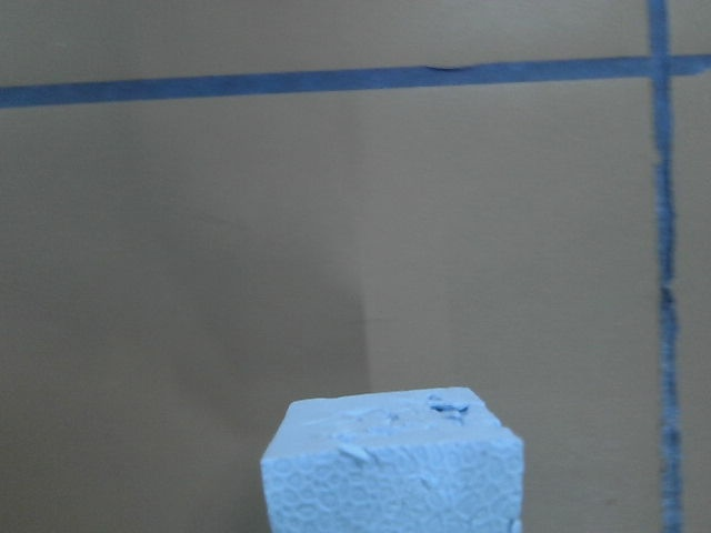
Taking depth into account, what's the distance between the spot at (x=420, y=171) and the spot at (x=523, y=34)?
83 mm.

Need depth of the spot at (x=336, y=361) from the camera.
248 mm.

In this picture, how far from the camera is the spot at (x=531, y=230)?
250 mm.

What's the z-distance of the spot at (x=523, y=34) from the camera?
250 mm.

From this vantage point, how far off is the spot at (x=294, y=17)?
248 mm.

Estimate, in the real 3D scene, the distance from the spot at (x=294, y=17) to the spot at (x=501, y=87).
105 mm.

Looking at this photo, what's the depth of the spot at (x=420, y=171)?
249 mm.

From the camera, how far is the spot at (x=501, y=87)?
250 mm.

